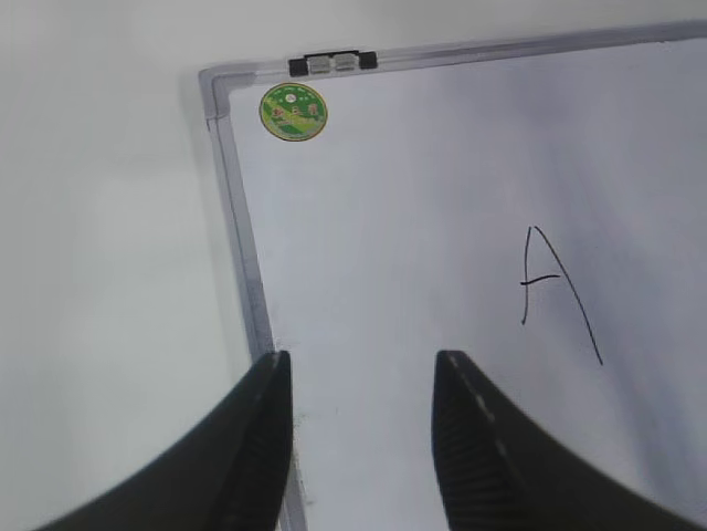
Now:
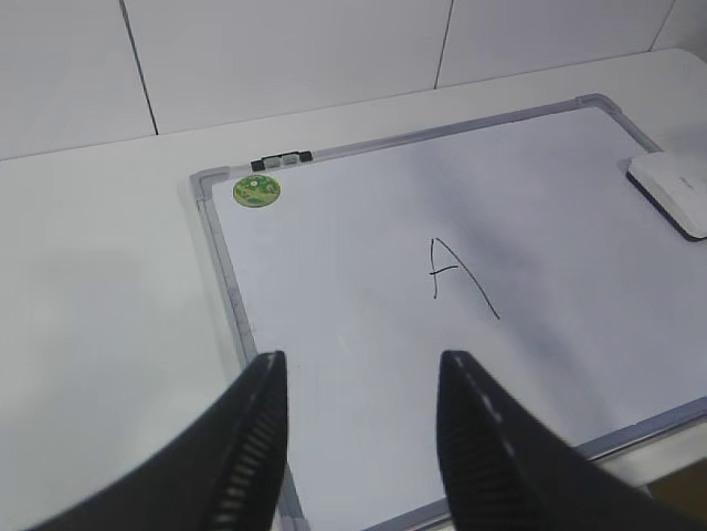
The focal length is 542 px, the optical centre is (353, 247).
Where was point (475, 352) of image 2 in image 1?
[567, 414]
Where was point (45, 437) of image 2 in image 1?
out of view
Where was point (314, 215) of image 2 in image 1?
[371, 164]
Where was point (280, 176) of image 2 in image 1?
[328, 90]
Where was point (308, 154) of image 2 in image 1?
[372, 57]
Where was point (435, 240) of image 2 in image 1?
[534, 230]
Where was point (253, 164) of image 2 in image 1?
[292, 64]
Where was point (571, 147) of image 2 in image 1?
out of view
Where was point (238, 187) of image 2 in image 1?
[267, 101]
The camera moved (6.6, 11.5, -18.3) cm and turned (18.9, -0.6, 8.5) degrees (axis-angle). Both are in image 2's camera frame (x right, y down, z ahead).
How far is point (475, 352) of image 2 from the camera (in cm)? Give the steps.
Match in image 1: (567, 414)
Lens distortion: small
Corrected for the turn = (567, 414) rotated by (-18.9, 0.6, -8.5) degrees = (651, 598)
Shift in y = 598 - 352 = 246 px
Pixels from centre = 598 - 247 = 351 px
Depth = (focal length · move down - pixels from centre · move ahead) / shift = (542 · 11.5 - 351 · (-18.3)) / 246 = (6233 - (-6423.3)) / 246 = 12656.3 / 246 = 51.4 cm
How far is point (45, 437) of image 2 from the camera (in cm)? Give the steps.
Match in image 1: out of view, so can't triangulate
Estimated depth ≈ 44.8 cm
